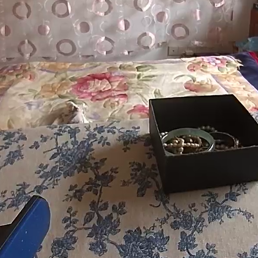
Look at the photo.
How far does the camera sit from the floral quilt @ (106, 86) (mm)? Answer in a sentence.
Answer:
The camera is separated from the floral quilt @ (106, 86) by 1233 mm.
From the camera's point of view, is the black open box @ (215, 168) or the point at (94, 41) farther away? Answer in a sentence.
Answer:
From the camera's viewpoint, the farther of the point at (94, 41) and the black open box @ (215, 168) is the point at (94, 41).
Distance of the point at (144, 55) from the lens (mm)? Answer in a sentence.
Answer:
The estimated depth of the point at (144, 55) from the camera is 2175 mm.
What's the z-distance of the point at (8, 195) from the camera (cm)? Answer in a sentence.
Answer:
The camera sees the point at (8, 195) at a depth of 30.5 cm.
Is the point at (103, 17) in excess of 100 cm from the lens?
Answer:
yes
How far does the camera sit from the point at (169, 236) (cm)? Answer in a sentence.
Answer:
The point at (169, 236) sits 25.0 cm from the camera.
